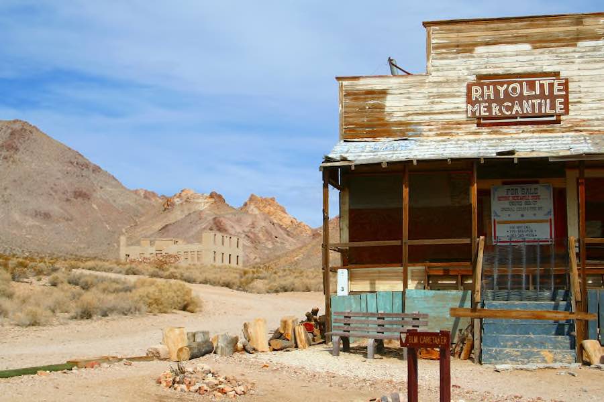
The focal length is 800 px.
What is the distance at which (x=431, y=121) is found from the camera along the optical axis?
744 inches

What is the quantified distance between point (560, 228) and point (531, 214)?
0.72m

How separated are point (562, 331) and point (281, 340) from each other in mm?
5622

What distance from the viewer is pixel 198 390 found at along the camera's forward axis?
11453 mm

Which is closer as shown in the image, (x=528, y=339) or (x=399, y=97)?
(x=528, y=339)

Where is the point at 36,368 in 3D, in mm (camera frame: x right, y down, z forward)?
(-4246, 2679, 12766)

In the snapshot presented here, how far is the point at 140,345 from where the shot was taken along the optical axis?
1802 cm

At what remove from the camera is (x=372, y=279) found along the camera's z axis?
1892 cm

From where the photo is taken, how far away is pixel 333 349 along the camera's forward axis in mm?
15844

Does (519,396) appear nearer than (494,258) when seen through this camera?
Yes

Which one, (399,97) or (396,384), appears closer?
(396,384)

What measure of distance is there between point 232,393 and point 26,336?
31.8ft

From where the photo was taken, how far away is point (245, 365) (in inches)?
562

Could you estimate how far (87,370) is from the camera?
1243 cm

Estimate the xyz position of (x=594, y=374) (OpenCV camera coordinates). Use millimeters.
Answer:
(5136, 3049, 14023)

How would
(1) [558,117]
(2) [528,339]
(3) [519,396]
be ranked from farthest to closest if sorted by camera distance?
(1) [558,117]
(2) [528,339]
(3) [519,396]

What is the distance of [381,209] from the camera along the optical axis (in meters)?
19.4

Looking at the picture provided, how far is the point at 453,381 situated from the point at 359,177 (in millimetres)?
7319

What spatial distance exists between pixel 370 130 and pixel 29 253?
63.5m

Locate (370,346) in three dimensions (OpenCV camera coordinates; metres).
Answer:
(1.33, 2.82, 15.48)

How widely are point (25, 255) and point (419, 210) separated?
189ft

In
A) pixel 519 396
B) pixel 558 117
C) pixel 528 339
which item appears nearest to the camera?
pixel 519 396

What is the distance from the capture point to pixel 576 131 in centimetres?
1830
